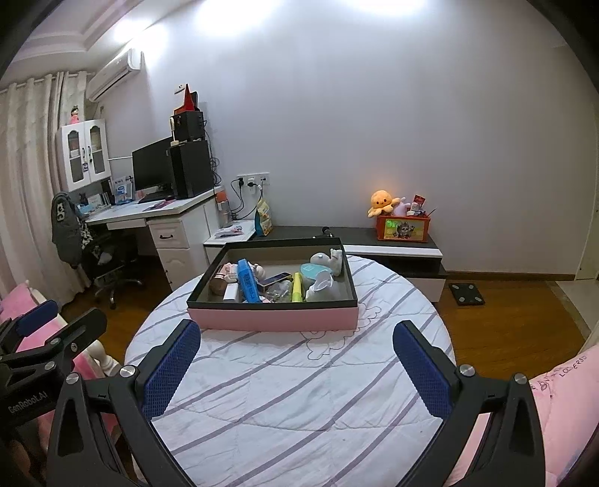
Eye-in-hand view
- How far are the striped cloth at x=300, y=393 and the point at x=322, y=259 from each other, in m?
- 0.274 m
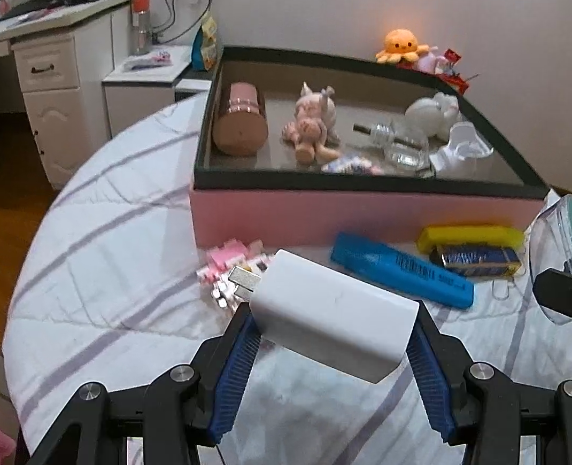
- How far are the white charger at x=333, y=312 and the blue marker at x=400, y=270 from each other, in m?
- 0.117 m
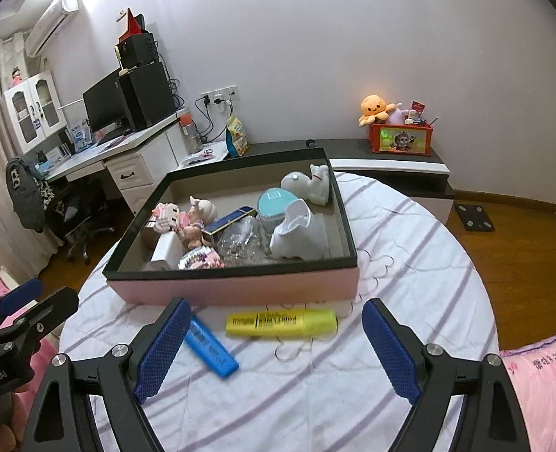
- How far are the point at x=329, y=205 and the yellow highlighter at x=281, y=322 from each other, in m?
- 0.184 m
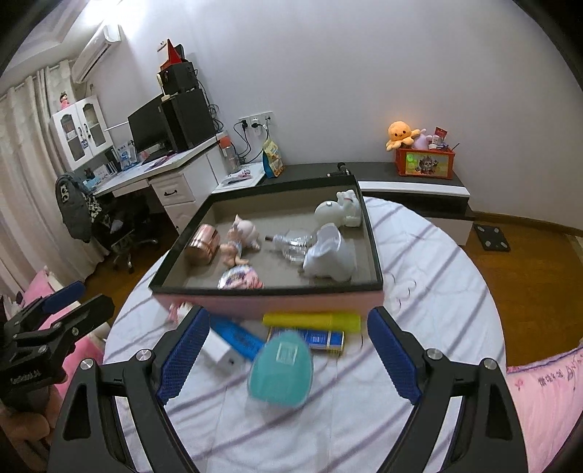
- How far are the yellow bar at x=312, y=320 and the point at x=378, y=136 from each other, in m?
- 1.273 m
